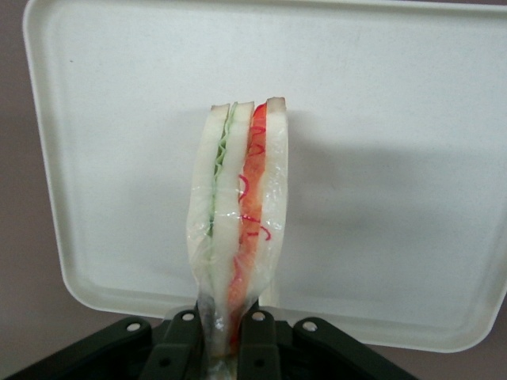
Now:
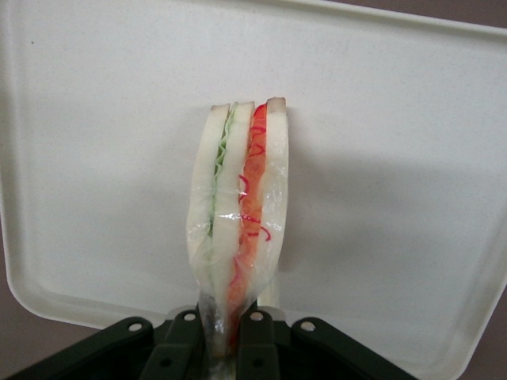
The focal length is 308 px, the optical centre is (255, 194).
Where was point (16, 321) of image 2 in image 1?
[72, 314]
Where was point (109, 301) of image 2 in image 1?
[154, 290]
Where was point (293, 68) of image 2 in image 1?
[309, 61]
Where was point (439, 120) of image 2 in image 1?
[449, 97]
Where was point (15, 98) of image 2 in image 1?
[59, 113]
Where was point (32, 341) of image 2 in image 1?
[88, 332]
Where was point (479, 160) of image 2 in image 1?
[491, 131]
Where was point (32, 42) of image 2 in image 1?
[71, 61]
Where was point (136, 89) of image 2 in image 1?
[167, 94]
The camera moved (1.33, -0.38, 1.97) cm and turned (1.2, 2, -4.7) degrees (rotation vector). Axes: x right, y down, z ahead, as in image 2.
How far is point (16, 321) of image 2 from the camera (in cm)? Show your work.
Match in image 1: (72, 314)
Lens distortion: small
Corrected for the turn = (72, 314) rotated by (-1.2, -2, 4.7) degrees = (46, 308)
Parallax in x = 46 − 16 = 30 px
Pixels from centre = 46 − 255 = -209 px
Depth = (focal length × move right − pixels from centre × move ahead) ÷ parallax = (308 × 1.33 − (-209) × 1.97) ÷ 30 = (409.64 − (-411.73)) ÷ 30 = 821.37 ÷ 30 = 27.4 cm
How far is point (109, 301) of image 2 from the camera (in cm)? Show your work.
Match in image 1: (154, 290)
Lens distortion: small
Corrected for the turn = (154, 290) rotated by (-1.2, -2, 4.7) degrees = (133, 289)
Parallax in x = 133 − 109 = 24 px
Pixels from centre = 133 − 255 = -122 px
Depth = (focal length × move right − pixels from centre × move ahead) ÷ parallax = (308 × 1.33 − (-122) × 1.97) ÷ 24 = (409.64 − (-240.34)) ÷ 24 = 649.98 ÷ 24 = 27.1 cm
